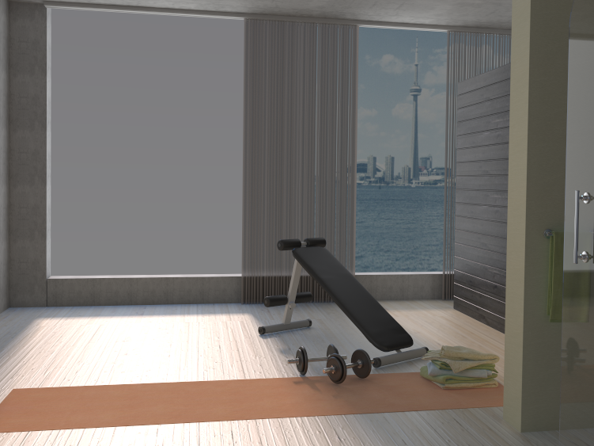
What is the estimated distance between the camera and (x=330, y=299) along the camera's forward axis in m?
6.96

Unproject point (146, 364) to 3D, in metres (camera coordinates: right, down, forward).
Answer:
(-0.96, 0.91, 4.58)

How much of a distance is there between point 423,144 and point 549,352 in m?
33.3

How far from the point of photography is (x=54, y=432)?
3.36 m

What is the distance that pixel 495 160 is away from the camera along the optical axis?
5.69 m

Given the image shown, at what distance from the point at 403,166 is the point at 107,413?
3358cm

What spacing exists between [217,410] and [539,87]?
89.3 inches

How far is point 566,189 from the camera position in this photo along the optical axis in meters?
2.94

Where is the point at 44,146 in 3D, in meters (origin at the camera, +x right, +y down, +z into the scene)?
(-2.30, -0.70, 6.55)

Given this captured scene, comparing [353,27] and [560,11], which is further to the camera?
[353,27]

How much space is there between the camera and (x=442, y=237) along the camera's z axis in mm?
35747

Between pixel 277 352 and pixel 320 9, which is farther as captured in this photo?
pixel 320 9

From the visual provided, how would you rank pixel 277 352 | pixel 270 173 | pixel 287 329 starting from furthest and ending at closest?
pixel 270 173 → pixel 287 329 → pixel 277 352

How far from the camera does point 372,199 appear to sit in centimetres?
3704

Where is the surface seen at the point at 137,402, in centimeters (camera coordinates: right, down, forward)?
(-85, 95, 381)

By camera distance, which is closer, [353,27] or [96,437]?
[96,437]

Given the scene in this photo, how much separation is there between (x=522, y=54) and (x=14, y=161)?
487cm

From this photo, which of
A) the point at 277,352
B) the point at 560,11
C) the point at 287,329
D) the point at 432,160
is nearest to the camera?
the point at 560,11

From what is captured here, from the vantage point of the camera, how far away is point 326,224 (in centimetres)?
693

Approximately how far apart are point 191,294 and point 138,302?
49 centimetres

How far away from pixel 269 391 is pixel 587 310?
74.3 inches

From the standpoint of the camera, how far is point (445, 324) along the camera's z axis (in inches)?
232

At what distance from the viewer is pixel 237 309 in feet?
21.5
